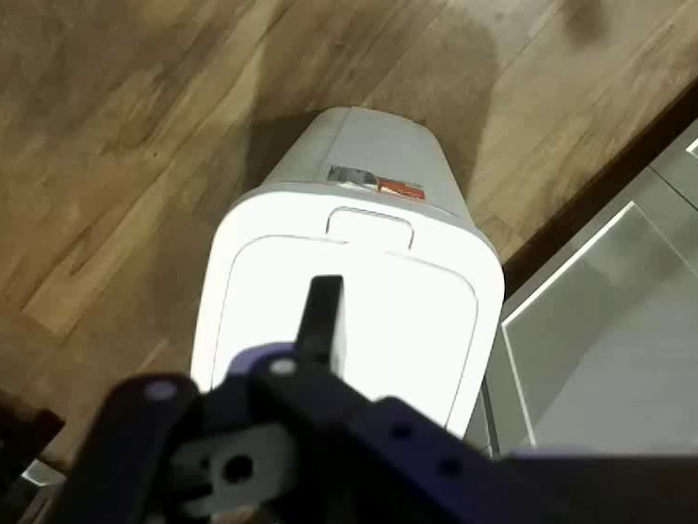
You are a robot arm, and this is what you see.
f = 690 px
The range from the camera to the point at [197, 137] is 1.3 metres.
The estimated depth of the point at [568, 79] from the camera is 1.2 metres.
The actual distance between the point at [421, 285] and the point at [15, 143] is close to 0.9 metres.
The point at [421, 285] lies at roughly 0.7 metres from the camera.
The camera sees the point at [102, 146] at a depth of 1.3 metres.
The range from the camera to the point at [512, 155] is 1.2 metres.
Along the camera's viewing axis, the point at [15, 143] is 1.3 metres out.
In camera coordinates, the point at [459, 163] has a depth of 1.3 metres.
